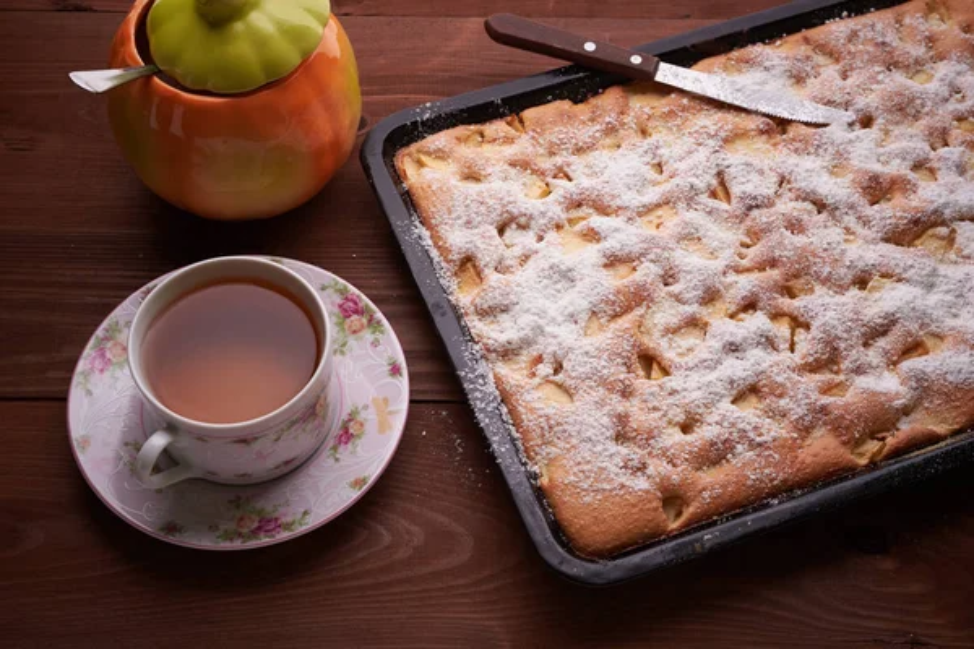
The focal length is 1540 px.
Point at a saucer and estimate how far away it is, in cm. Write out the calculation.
Location: (244, 505)
Opposite edges: (78, 463), (406, 404)
Apparent span = √((406 - 78)² + (463 - 404)²) = 333 px
Physical span ≈ 15.4 cm
Depth = focal length × physical span / apparent span = 1540 × 15.4 / 333 = 71.2 cm
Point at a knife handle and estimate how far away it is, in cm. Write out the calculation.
Location: (570, 46)
Opposite edges: (484, 23), (655, 70)
Apparent span = √((655 - 484)² + (70 - 23)²) = 177 px
Physical span ≈ 9.1 cm
Depth = focal length × physical span / apparent span = 1540 × 9.1 / 177 = 79.2 cm
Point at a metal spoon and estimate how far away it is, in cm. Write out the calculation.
Location: (109, 77)
Opposite edges: (72, 80), (158, 70)
Apparent span = √((158 - 72)² + (80 - 70)²) = 87 px
Physical span ≈ 3.9 cm
Depth = focal length × physical span / apparent span = 1540 × 3.9 / 87 = 69.0 cm
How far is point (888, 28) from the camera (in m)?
0.82
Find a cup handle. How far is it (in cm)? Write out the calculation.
Location: (151, 459)
Opposite edges: (148, 438), (171, 484)
Apparent span = √((171 - 148)² + (484 - 438)²) = 51 px
Physical span ≈ 2.2 cm
Depth = focal length × physical span / apparent span = 1540 × 2.2 / 51 = 66.4 cm
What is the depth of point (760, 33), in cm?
81.8
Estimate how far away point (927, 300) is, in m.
0.74
